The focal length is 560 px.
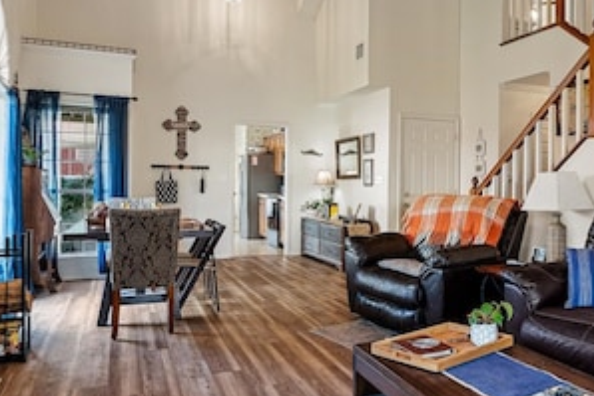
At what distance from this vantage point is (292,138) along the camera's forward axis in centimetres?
874

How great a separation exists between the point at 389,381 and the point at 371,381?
0.61 ft

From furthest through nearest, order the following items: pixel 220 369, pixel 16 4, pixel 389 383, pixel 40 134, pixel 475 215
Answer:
1. pixel 40 134
2. pixel 16 4
3. pixel 475 215
4. pixel 220 369
5. pixel 389 383

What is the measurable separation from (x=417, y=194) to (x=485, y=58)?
186 cm

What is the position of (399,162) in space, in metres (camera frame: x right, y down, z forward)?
(1.30, -0.45, 6.78)

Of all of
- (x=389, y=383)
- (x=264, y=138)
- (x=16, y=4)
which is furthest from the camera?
(x=264, y=138)

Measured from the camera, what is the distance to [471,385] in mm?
1929

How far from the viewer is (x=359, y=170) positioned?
25.3 feet

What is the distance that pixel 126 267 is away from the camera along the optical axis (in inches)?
178

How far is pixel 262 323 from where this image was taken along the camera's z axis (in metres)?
4.75

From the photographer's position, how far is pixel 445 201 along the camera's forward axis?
4755 millimetres

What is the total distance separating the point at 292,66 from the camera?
28.7 feet

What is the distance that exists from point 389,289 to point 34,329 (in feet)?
9.14

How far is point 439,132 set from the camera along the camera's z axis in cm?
691

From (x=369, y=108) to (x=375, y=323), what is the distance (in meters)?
3.78

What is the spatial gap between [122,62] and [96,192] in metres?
1.67

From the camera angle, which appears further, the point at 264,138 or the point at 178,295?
the point at 264,138

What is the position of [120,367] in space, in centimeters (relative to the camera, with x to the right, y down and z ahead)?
(-105, 106, 386)

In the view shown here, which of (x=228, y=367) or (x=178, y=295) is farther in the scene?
(x=178, y=295)

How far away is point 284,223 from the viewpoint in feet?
28.8

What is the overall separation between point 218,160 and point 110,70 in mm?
1845

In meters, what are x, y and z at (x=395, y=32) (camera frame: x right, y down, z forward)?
(1.22, -2.01, 6.60)
